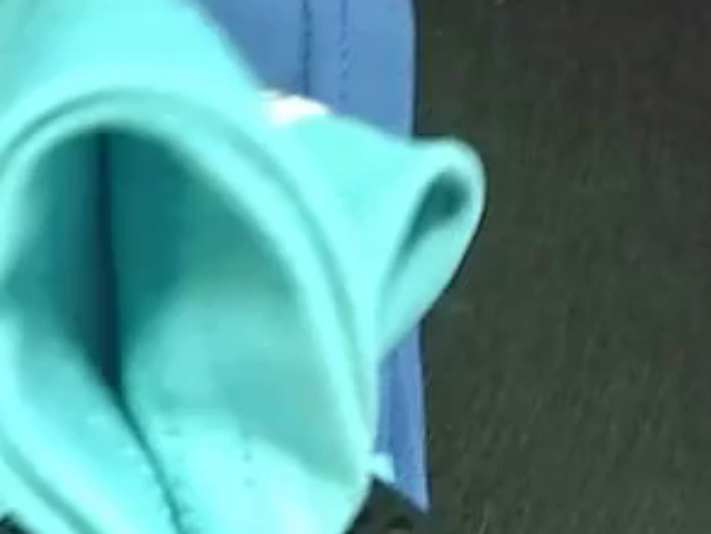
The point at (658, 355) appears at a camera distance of 0.23 metres.
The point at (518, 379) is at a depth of 0.21 metres.
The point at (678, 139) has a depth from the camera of 0.24 metres.
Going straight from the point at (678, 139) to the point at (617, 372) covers 0.05 metres.
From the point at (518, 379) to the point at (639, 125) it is 0.06 metres.
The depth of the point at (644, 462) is 0.22 metres.
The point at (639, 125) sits 0.23 metres from the camera.
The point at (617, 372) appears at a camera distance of 0.22 metres.
